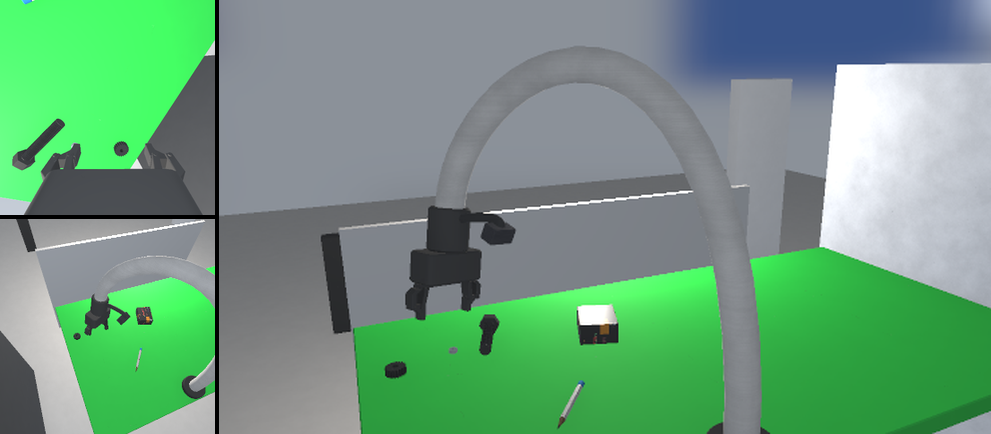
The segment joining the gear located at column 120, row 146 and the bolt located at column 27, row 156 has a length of 7 inches.
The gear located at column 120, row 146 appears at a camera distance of 11 inches.
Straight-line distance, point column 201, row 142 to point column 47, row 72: 22 inches.
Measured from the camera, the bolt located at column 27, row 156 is 9 inches away.
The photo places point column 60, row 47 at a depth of 8 inches.
